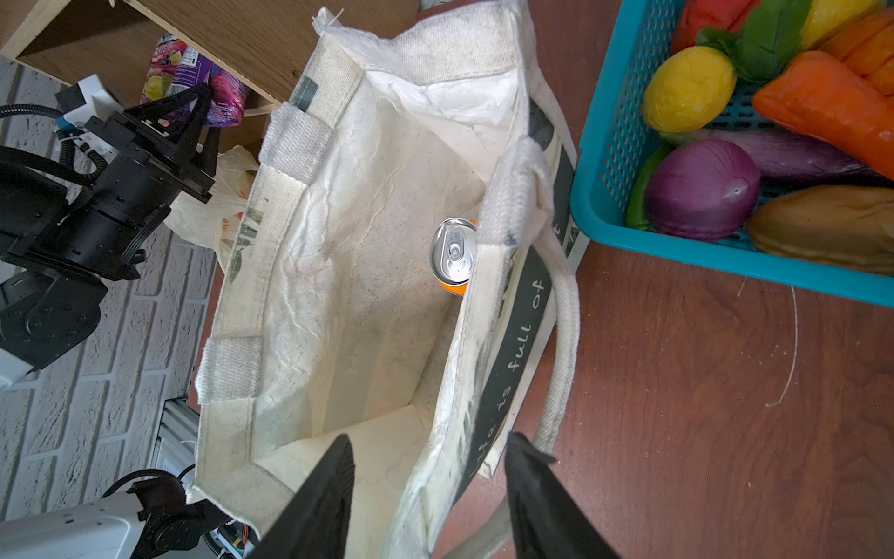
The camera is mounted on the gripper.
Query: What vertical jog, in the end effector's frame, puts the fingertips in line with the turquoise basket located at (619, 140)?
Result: 2.5 inches up
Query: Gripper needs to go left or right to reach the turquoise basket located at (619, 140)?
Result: Right
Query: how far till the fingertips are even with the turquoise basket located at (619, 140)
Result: 8.1 inches
